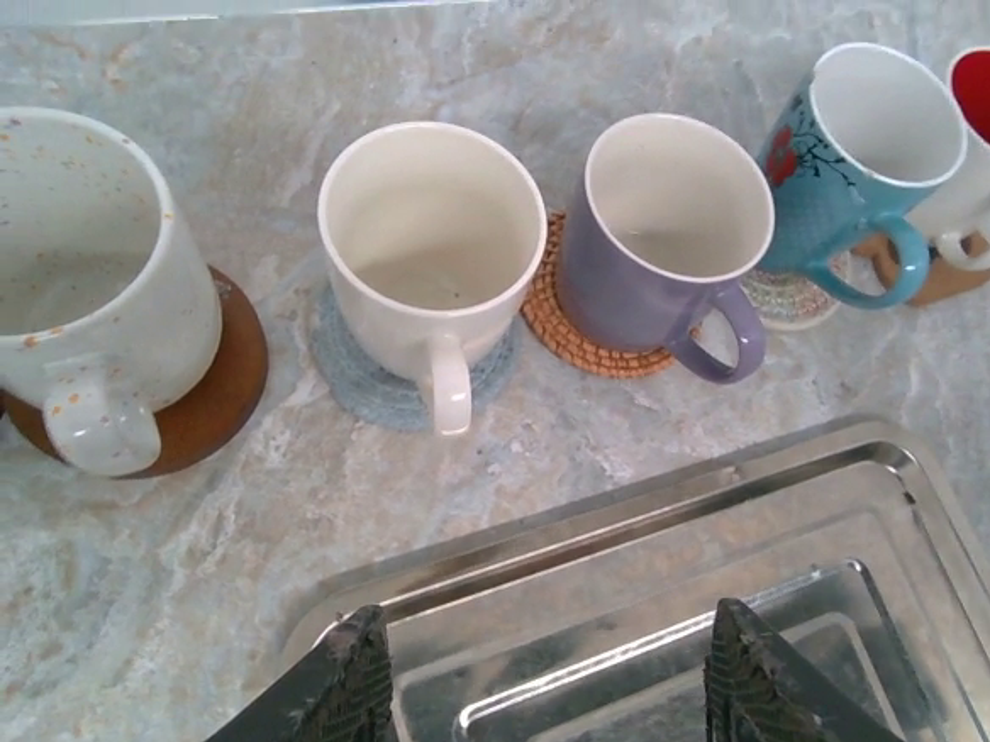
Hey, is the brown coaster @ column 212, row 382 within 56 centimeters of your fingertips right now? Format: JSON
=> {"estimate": true}
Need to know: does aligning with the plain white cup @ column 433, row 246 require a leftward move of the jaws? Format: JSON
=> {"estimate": true}
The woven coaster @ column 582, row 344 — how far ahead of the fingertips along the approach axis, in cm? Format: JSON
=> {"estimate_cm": 25.7}
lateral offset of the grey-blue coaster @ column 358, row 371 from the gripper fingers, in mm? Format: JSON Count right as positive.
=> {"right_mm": -90}
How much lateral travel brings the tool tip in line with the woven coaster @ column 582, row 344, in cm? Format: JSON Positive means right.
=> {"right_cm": 1.9}
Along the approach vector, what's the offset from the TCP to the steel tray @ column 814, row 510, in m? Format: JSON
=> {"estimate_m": 0.215}
